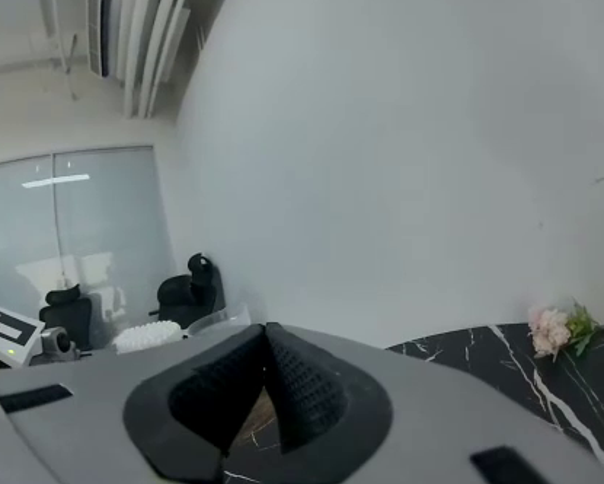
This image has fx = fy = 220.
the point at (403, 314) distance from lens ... 0.70 metres.
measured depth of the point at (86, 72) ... 1.36 metres.
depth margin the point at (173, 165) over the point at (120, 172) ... 0.37 metres.
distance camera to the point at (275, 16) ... 0.72 metres.
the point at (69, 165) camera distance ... 1.37 metres.
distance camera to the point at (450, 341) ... 0.53 metres.
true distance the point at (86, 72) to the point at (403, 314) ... 3.59 metres.
